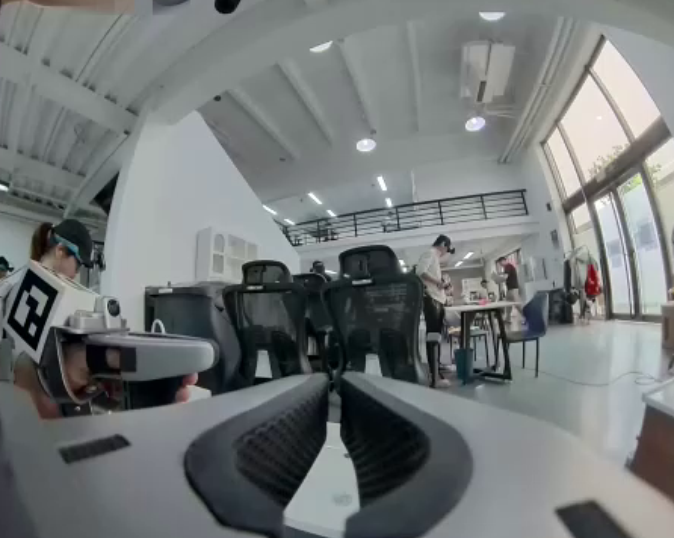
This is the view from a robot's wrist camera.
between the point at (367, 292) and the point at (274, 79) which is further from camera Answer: the point at (274, 79)
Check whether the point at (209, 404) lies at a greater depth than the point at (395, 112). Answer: no
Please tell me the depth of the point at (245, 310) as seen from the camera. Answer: 1.25m
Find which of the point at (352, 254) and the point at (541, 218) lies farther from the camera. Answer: the point at (541, 218)
